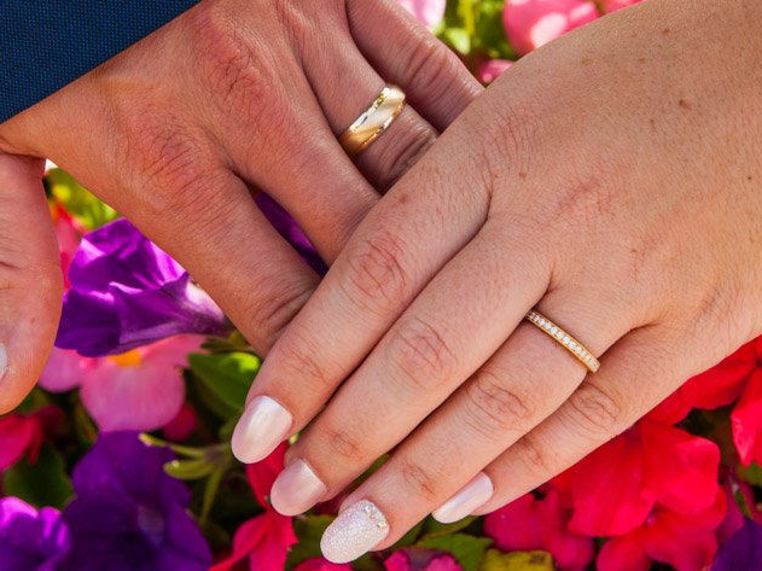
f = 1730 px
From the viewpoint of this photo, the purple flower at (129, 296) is 41.5 centimetres away.
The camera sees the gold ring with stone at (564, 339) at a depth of 37.6 centimetres.
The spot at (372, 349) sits 38.9 centimetres from the camera.
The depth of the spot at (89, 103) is 39.8 centimetres.
